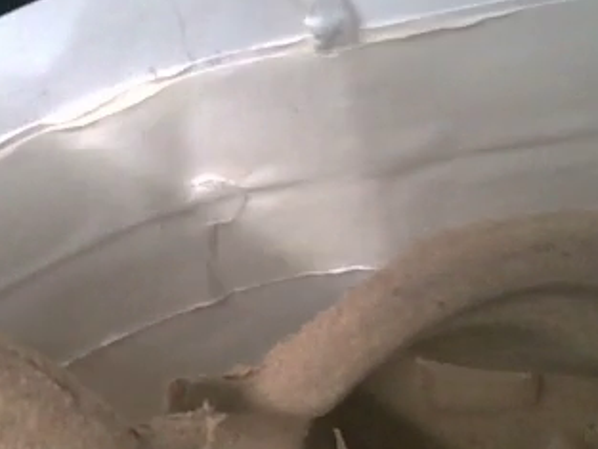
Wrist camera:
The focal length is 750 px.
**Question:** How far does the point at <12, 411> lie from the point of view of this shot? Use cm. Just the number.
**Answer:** 7.1

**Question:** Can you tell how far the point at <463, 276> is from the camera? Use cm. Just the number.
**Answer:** 8.8

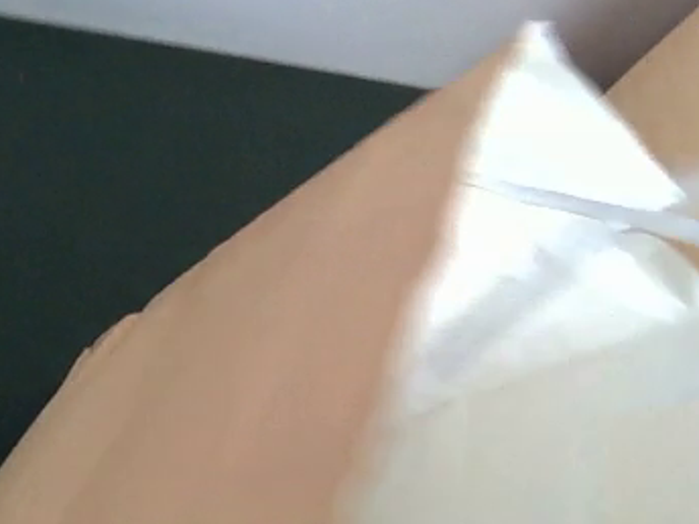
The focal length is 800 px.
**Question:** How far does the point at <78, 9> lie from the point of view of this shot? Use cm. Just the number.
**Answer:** 52.2

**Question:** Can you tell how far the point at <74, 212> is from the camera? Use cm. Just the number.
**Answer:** 45.5

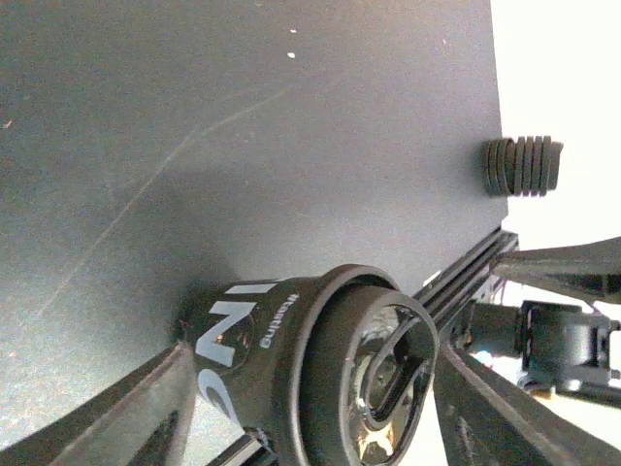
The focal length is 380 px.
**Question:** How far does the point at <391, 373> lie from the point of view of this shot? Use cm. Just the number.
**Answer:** 16.0

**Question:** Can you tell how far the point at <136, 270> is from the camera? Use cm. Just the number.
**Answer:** 18.1

